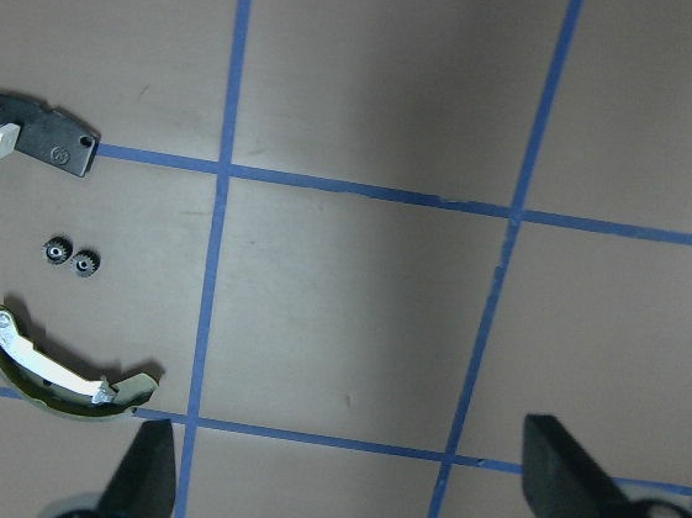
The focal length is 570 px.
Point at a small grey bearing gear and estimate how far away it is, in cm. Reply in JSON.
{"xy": [57, 249], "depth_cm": 47.9}
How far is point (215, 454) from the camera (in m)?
0.540
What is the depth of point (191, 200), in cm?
47.3
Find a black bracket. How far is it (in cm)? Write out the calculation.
Pixel: (59, 141)
Endpoints: (29, 154), (49, 108)
Size in the image = √((49 - 29)² + (154 - 108)²) = 50 px
Physical size ≈ 4.1 cm
Depth = focal length × physical size / size in the image = 570 × 4.1 / 50 = 46.7 cm
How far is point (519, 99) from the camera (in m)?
0.441
